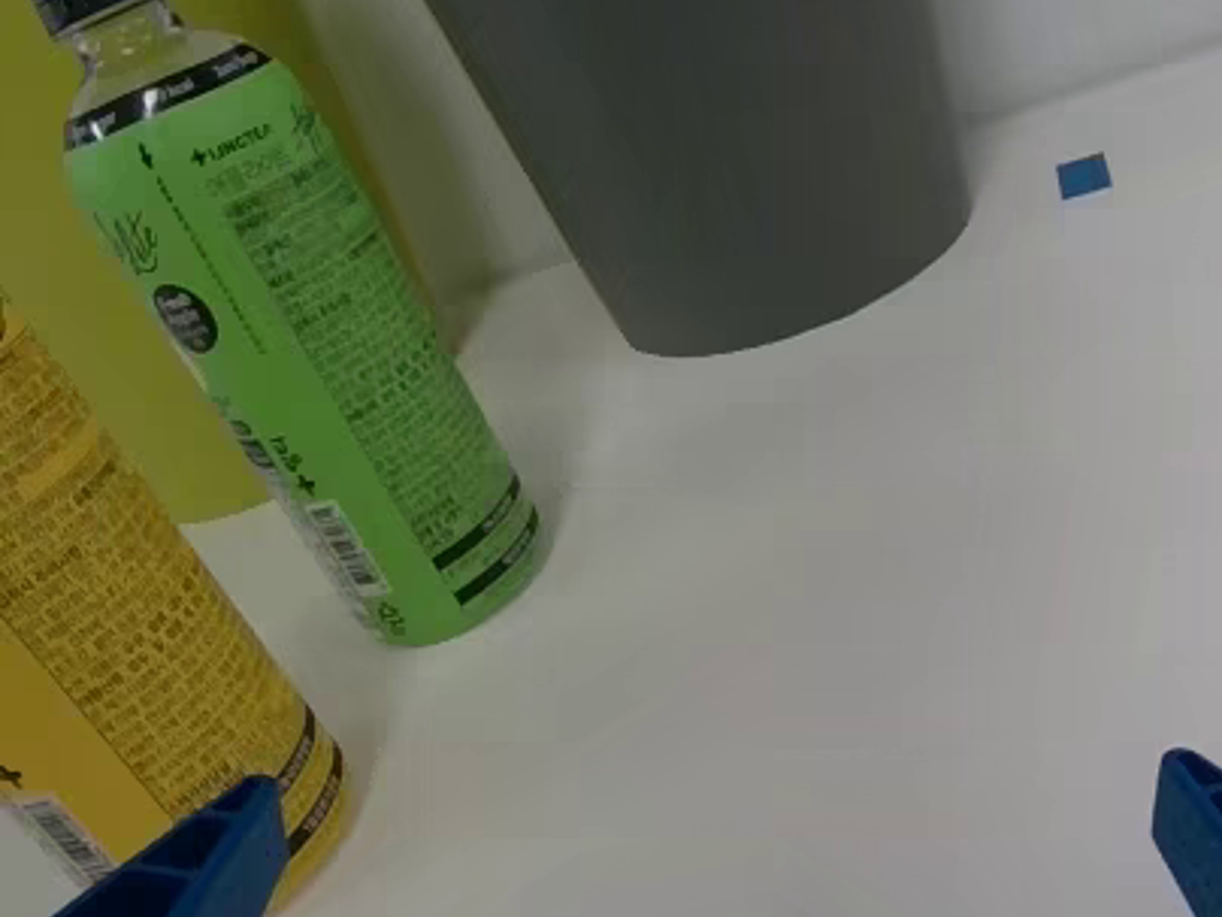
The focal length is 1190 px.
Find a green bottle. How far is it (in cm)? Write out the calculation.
Pixel: (219, 186)
Endpoints: (171, 333), (370, 201)
Apparent span = sqrt((370 - 171)**2 + (333 - 201)**2) = 239 px
Actual span ~ 6.1 cm
Depth = focal length * actual span / apparent span = 1190 * 6.1 / 239 = 30.4 cm
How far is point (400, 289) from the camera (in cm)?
32.5
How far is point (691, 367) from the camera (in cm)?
45.0
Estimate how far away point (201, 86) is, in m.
0.281
